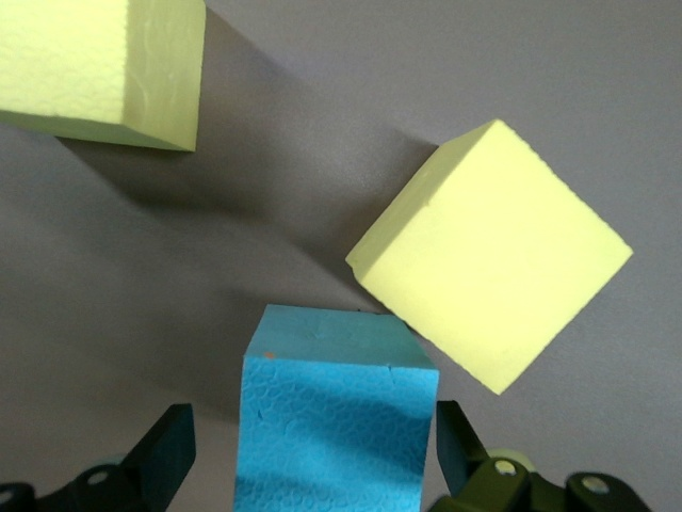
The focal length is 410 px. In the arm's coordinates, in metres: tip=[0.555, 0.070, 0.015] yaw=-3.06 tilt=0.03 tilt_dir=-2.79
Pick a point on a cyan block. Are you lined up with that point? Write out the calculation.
Cyan block: at (336, 421)
Spot straight below the gripper: (316, 407)
Error right in the image ≈ 0.007 m
Error up in the image ≈ 0.016 m, ignoring height (the point only appears below the landing spot because of the viewpoint)
Image right, in the arm's axes = (cos(yaw), sin(yaw)) = (cos(-3.06), sin(-3.06)) = (-0.997, -0.082)
Image up, in the arm's axes = (-sin(yaw), cos(yaw)) = (0.082, -0.997)
Move = error right * image right + error up * image up = 0.007 * (-0.997, -0.082) + 0.016 * (0.082, -0.997) = (-0.006, -0.017) m
Target = tip + move = (0.555, 0.070) + (-0.006, -0.017) = (0.549, 0.053) m
Distance to move = sqrt((-0.006)^2 + (-0.017)^2) = 0.018 m
Lined up (within 0.02 m)? 0.018 < 0.02, so yes
